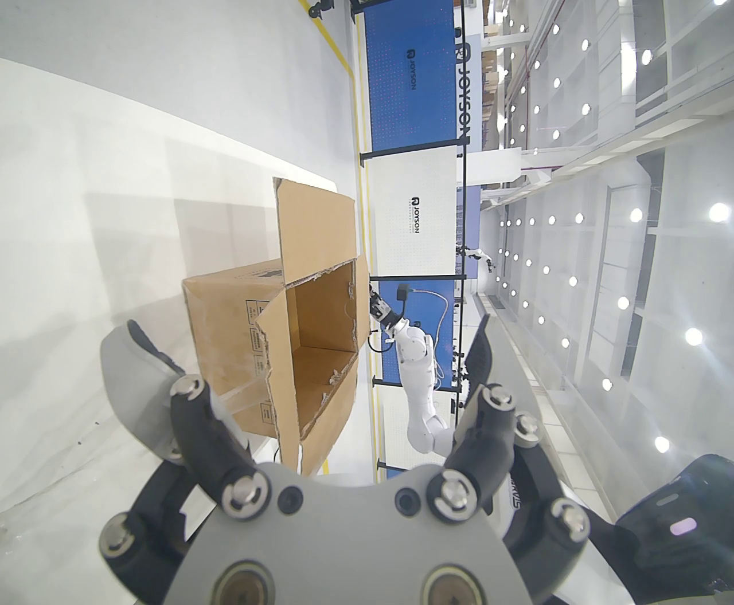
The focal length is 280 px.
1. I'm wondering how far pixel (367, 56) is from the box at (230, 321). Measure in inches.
Approximately 148.1 in.
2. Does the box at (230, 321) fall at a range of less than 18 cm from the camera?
No.
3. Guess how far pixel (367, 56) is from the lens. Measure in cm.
Pixel (367, 56) sits about 287.8 cm away.
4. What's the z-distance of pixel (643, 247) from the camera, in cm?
I'd say 391.5 cm.
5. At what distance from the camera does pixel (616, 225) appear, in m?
Roughly 4.388 m from the viewpoint.
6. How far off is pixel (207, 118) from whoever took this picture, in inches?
About 45.9 in.
